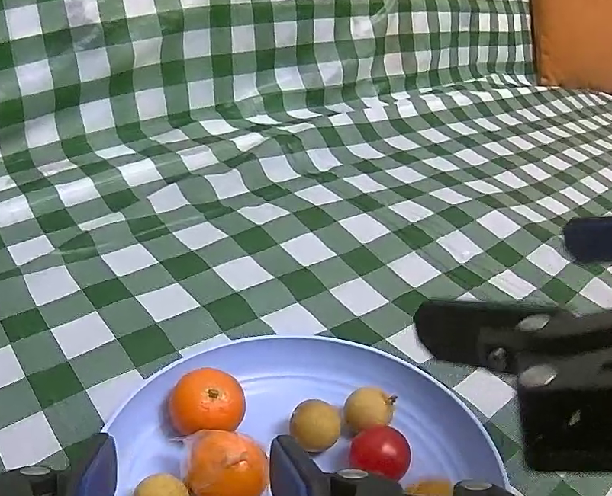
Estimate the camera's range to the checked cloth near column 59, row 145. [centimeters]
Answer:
The camera is 53.5 centimetres from the checked cloth near column 59, row 145.
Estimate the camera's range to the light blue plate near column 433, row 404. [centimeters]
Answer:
The camera is 30.0 centimetres from the light blue plate near column 433, row 404.
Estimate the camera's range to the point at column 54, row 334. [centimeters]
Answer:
The camera is 33.2 centimetres from the point at column 54, row 334.
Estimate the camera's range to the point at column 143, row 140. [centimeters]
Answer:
The camera is 57.3 centimetres from the point at column 143, row 140.
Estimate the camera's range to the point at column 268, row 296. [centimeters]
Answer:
The camera is 39.1 centimetres from the point at column 268, row 296.
